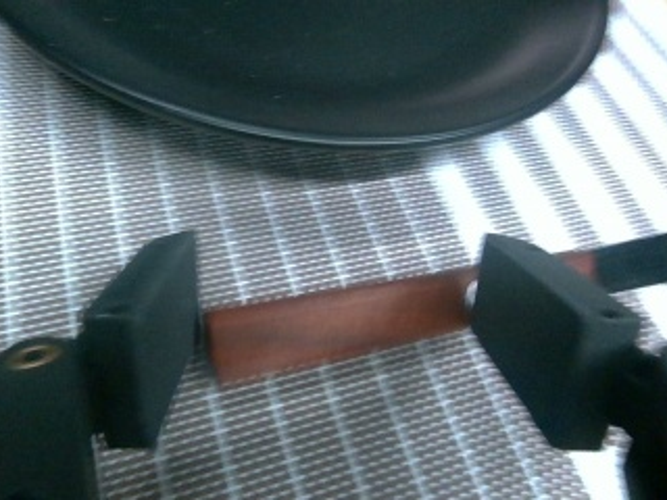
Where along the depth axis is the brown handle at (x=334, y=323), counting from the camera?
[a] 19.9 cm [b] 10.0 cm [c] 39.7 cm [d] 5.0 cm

[b] 10.0 cm

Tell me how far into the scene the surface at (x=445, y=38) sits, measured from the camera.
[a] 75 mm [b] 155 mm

[b] 155 mm

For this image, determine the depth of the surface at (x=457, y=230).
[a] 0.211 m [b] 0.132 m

[b] 0.132 m

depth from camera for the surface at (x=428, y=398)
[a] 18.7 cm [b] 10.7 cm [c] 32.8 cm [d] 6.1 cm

[b] 10.7 cm

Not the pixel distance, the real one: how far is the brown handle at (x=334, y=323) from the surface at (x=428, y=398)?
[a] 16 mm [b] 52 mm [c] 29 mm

[c] 29 mm

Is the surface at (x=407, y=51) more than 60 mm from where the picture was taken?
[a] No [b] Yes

[b] Yes

